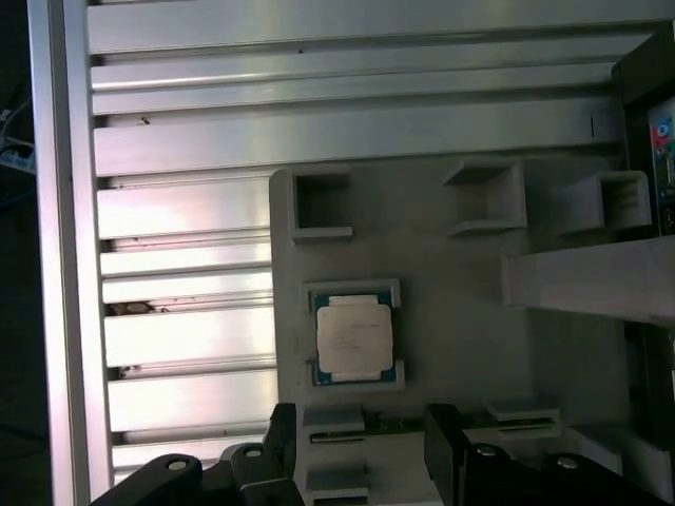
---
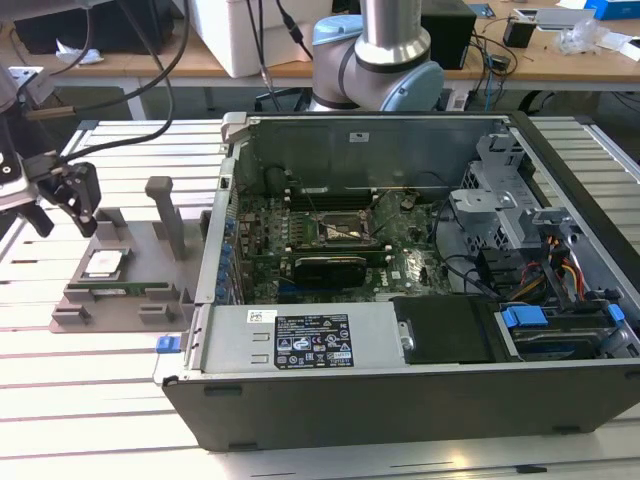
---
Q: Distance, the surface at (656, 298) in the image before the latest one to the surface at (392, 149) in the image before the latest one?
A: About 16.9 centimeters.
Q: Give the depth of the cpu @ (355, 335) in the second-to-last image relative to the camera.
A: 24.0 centimeters from the camera.
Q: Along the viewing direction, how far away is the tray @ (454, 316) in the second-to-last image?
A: Roughly 25.6 centimeters.
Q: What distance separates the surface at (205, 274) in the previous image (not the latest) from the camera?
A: It's about 26.1 centimeters away.
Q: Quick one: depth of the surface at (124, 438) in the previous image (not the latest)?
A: It's 25.8 centimeters away.
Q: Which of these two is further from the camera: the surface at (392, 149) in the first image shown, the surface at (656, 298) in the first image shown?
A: The surface at (392, 149) in the first image shown is further.
